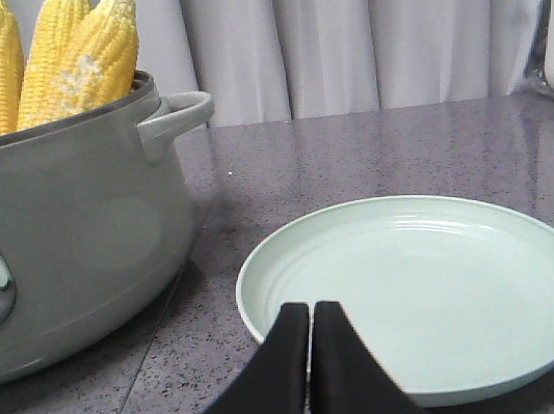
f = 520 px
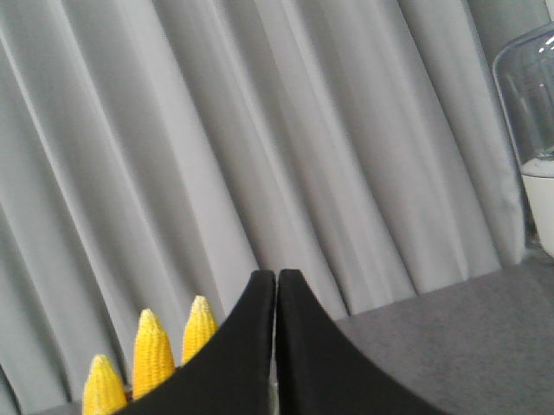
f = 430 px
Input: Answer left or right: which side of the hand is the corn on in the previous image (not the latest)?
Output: Left
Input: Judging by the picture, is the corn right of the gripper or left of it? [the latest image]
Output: Left
